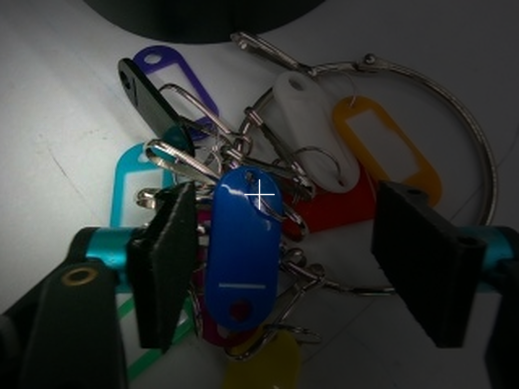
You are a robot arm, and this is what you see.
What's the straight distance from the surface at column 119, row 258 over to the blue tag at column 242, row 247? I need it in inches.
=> 1.5in
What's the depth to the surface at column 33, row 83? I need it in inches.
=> 5.8in
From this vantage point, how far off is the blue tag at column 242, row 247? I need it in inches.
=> 3.9in
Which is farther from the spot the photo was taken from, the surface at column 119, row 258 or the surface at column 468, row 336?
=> the surface at column 468, row 336
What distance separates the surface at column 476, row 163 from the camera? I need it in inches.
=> 4.9in
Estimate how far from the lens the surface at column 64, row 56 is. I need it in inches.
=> 5.9in
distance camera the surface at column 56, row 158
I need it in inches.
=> 5.4in
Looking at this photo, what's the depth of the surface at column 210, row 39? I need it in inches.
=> 5.7in
